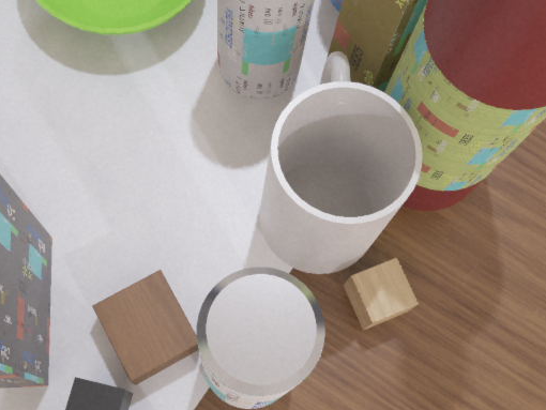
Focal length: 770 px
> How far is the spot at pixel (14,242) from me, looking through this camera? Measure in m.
0.365
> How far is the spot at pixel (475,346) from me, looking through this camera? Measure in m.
0.451
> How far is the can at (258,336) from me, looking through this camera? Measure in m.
0.311
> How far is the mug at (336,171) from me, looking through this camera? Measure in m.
0.473
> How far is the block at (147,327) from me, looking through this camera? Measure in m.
0.415
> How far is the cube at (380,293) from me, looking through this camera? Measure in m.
0.428
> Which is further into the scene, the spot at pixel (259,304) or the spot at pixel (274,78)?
spot at pixel (274,78)
